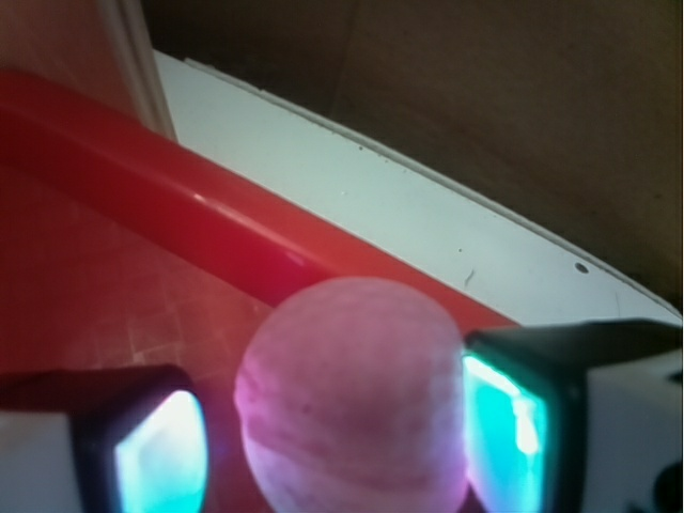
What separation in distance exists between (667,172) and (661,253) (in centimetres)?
3.2

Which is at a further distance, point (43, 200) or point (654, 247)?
point (654, 247)

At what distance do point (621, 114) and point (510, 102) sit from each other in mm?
29

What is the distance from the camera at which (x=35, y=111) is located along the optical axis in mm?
65

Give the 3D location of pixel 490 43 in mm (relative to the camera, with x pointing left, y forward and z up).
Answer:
(-44, 88, 58)

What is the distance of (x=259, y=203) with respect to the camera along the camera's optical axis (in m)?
0.063

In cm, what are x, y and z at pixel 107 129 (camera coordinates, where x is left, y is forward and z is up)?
(4.2, 6.5, 2.5)

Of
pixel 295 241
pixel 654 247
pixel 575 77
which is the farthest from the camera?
pixel 654 247

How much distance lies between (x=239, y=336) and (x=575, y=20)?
0.106 meters

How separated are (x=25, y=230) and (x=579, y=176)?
147 mm

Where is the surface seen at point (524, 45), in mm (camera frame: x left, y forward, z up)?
(-51, 85, 56)

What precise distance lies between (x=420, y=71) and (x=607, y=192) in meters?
0.068

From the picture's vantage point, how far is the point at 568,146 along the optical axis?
0.098 meters

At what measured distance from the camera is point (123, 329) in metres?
0.069

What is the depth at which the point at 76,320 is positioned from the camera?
0.068 m

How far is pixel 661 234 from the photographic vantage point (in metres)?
0.103

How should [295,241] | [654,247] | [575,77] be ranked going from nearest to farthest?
[295,241] < [575,77] < [654,247]

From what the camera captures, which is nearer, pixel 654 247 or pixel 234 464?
pixel 234 464

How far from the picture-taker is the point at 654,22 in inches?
2.62

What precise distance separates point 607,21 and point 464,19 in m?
0.034

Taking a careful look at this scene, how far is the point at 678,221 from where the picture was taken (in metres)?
0.097

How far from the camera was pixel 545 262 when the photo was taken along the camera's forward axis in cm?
10.3
